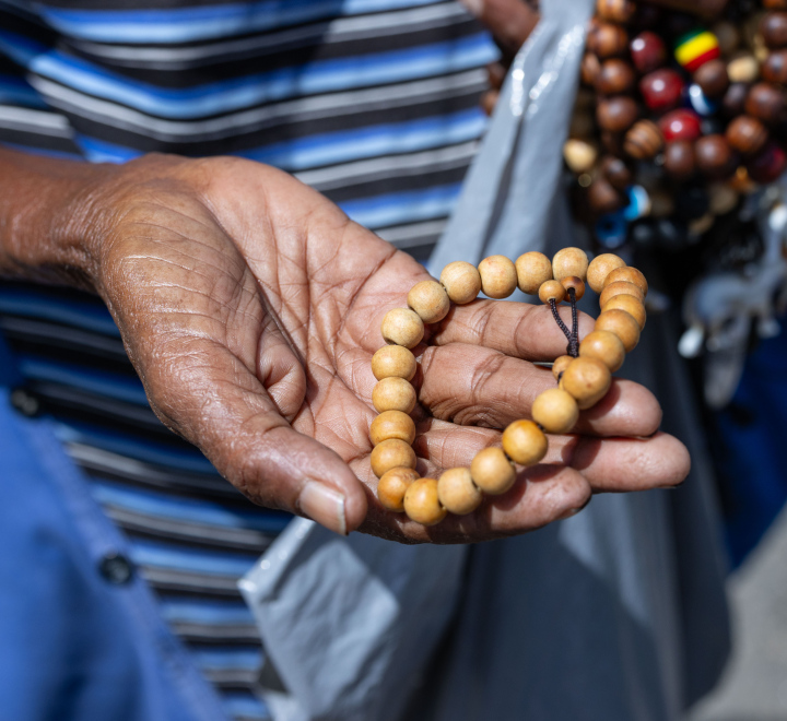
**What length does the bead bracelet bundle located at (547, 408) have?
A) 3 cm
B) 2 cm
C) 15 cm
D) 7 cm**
D)

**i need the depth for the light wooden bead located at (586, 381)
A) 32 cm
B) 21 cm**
B)

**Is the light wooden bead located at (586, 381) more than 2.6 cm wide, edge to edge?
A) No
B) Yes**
A)

